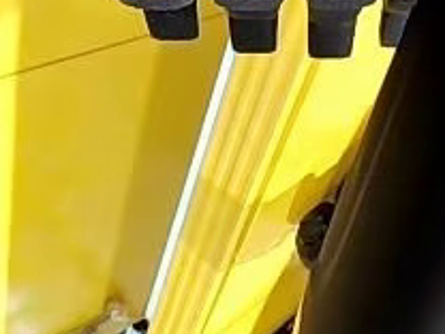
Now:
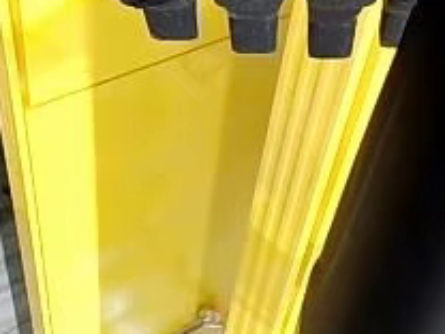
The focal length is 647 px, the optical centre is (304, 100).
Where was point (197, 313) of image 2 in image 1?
[105, 307]
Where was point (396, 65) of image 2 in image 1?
on the gripper
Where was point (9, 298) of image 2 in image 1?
out of view
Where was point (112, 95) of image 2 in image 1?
[35, 83]
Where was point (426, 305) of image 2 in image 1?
on the gripper
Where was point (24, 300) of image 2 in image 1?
out of view
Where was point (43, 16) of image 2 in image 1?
out of view
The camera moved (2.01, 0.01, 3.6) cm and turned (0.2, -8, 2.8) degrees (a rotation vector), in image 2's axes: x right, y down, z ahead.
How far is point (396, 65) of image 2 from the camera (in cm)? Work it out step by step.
Same point in image 1: it moves with the camera, so can't triangulate
Depth: about 7.1 cm
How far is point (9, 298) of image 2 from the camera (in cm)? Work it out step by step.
Same point in image 1: out of view, so can't triangulate
Depth: about 116.0 cm
